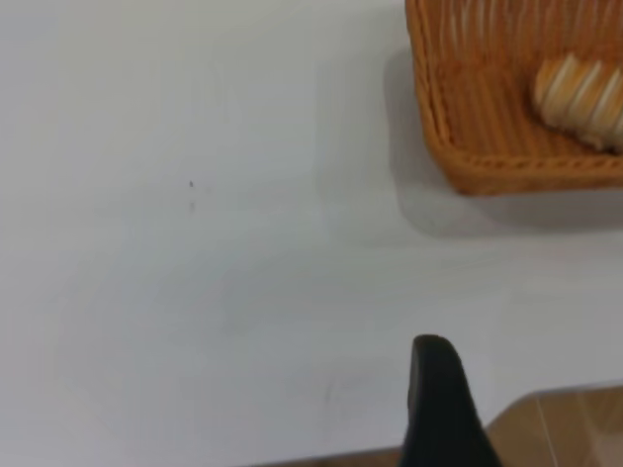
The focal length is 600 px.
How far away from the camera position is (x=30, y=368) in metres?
0.453

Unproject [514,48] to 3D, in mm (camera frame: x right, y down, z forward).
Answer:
(183, -167, 551)

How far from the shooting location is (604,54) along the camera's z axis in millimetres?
553

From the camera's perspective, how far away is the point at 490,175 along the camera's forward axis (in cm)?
40.7

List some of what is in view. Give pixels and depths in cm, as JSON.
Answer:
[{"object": "bread", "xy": [583, 92], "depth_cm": 47.5}]

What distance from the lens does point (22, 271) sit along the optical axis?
0.490 m

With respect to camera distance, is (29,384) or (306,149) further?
(306,149)

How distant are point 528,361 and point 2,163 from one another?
1.525ft

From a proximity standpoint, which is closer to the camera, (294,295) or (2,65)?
(294,295)

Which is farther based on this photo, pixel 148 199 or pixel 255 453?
pixel 148 199

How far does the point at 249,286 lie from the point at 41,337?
0.527ft

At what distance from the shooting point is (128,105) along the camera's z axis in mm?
564

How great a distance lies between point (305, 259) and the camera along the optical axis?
48.5cm

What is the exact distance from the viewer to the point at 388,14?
0.606 metres

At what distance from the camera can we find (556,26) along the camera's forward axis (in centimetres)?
54.1

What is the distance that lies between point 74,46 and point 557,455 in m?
1.361

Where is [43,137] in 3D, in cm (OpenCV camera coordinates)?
(-24.0, -8.6, 55.1)

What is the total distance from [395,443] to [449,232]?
0.567ft
